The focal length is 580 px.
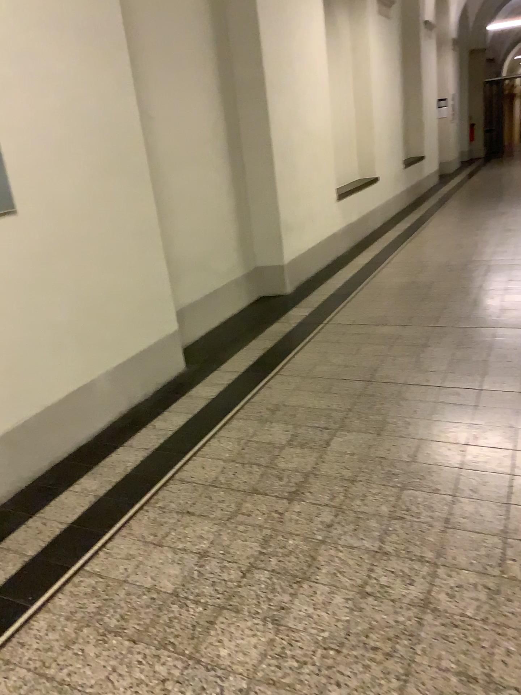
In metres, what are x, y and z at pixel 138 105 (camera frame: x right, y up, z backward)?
(-0.79, 1.53, -3.77)

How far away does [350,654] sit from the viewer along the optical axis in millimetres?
1652

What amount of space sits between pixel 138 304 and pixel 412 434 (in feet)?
5.87

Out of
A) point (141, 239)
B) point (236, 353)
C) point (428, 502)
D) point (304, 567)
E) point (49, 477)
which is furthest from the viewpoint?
point (236, 353)

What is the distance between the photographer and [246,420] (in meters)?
3.10

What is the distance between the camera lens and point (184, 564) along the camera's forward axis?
2.08 metres

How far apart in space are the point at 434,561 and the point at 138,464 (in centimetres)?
146

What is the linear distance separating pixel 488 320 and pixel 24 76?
3259 mm

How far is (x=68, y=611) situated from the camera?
1929 millimetres

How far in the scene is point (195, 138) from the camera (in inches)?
176

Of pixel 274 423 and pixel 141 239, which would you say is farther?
pixel 141 239

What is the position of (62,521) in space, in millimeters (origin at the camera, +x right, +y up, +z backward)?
(-823, -758, -2412)

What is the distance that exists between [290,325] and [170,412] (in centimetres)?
151

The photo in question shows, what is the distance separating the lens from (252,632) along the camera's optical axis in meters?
1.75

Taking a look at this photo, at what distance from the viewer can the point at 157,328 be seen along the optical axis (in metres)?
3.72

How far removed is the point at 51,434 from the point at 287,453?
1198mm

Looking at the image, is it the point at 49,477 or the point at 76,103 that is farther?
the point at 76,103

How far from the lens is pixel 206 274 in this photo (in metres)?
4.76

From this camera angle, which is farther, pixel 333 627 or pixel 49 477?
pixel 49 477

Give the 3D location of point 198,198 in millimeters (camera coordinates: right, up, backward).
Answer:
(-485, 1123, -4578)

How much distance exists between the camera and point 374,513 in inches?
88.0

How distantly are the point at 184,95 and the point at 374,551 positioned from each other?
357 centimetres

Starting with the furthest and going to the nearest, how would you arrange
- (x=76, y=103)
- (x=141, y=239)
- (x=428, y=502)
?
(x=141, y=239) → (x=76, y=103) → (x=428, y=502)
